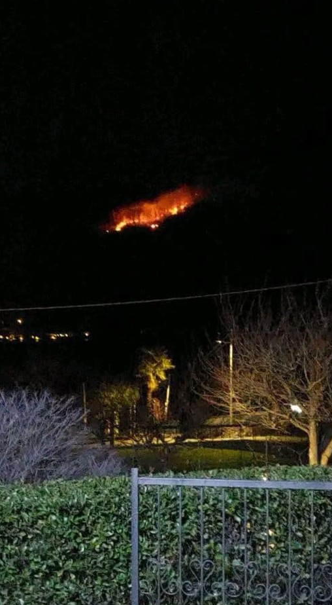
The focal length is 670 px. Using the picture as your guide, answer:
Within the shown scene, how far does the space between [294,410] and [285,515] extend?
1050 centimetres

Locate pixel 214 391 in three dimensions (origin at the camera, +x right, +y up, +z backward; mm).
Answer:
(1176, -2170, -16488)

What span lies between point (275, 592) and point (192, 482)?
1167 mm

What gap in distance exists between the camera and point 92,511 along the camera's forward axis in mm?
4571

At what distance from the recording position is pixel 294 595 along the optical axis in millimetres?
4747

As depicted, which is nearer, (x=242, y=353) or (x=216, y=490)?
(x=216, y=490)

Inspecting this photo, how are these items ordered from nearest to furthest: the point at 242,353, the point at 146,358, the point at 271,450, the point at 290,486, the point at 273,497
the point at 290,486
the point at 273,497
the point at 242,353
the point at 271,450
the point at 146,358

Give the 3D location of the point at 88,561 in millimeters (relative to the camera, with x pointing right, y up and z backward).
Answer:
(-523, -1747, -4540)

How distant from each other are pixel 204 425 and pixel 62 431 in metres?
14.6

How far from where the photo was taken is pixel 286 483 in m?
4.07

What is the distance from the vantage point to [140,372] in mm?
29017

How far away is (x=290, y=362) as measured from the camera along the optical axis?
14907mm

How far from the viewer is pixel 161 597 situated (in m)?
4.66

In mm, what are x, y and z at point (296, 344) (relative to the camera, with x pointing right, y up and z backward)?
(2904, -926, -15005)

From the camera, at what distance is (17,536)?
14.6 feet

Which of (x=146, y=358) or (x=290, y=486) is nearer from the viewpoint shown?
(x=290, y=486)

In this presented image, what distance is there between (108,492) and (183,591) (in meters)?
0.87

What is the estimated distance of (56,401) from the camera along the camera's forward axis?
1121 centimetres

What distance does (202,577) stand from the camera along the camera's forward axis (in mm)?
4478

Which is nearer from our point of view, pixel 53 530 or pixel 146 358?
pixel 53 530

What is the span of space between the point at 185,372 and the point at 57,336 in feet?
24.0

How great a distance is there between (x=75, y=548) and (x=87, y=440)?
326 inches

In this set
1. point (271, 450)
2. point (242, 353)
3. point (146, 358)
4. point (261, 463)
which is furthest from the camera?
point (146, 358)
